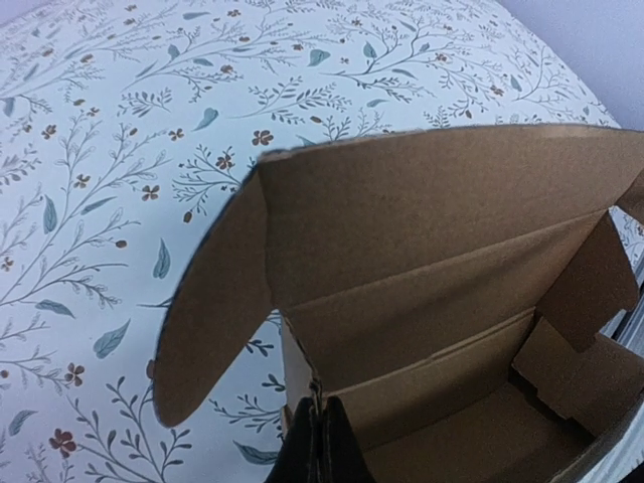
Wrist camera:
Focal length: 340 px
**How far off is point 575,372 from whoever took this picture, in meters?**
0.155 m

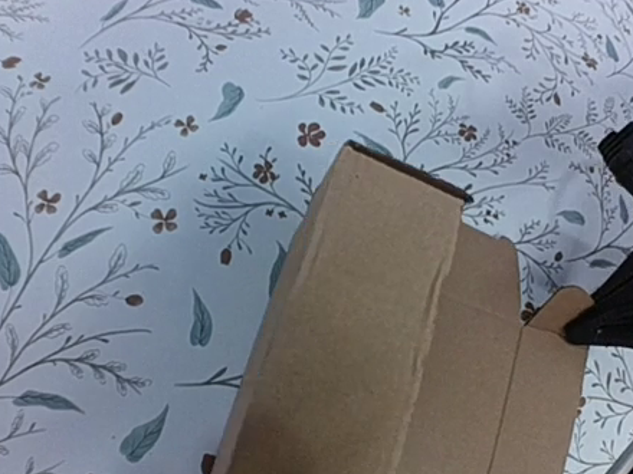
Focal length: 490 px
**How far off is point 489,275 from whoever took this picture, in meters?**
0.270 m

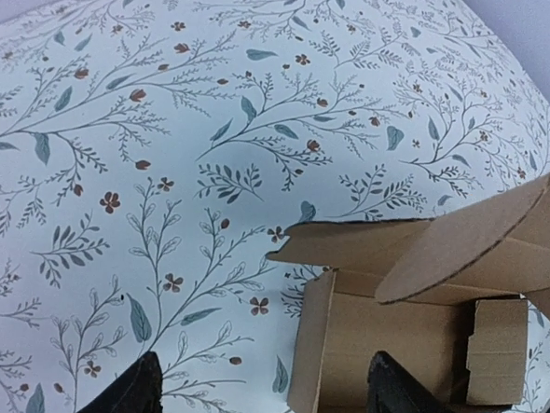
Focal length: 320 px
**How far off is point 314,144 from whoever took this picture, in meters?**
0.274 m

